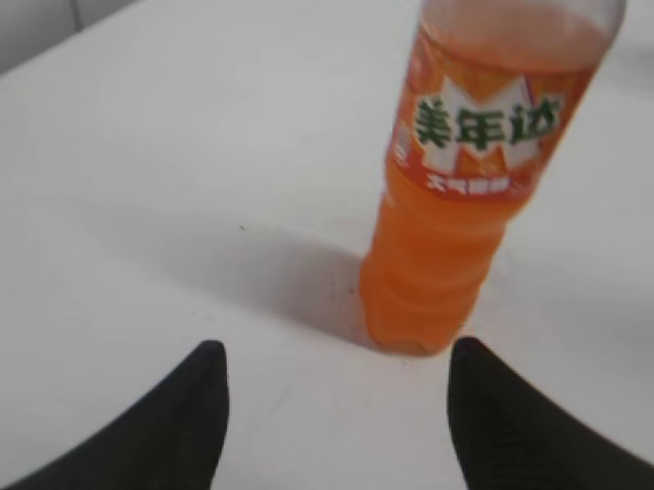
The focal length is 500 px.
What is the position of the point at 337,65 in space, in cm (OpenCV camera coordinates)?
(0.8, -12.2, 37.7)

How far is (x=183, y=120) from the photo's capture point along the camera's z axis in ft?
1.059

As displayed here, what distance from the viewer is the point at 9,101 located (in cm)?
32.4

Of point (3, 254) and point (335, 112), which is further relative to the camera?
point (335, 112)

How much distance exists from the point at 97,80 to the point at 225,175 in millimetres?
131

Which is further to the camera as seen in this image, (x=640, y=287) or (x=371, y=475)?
(x=640, y=287)

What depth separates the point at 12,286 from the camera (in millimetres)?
235

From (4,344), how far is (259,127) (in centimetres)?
18.4

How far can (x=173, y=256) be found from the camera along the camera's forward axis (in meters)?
0.251

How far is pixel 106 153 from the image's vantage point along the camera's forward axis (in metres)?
0.298

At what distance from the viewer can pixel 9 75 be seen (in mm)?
344

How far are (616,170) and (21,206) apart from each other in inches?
13.70

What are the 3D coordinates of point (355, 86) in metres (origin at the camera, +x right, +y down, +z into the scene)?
(0.020, -0.102, 0.362)

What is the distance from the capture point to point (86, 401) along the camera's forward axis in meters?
0.202

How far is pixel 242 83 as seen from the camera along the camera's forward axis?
0.355m

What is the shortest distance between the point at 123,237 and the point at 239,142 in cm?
9.5

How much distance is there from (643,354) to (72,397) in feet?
0.826

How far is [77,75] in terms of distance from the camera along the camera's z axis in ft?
1.141

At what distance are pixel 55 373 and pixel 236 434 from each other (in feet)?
0.262

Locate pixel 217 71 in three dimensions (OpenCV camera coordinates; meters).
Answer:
(-0.079, -0.112, 0.361)

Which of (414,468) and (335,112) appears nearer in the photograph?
(414,468)
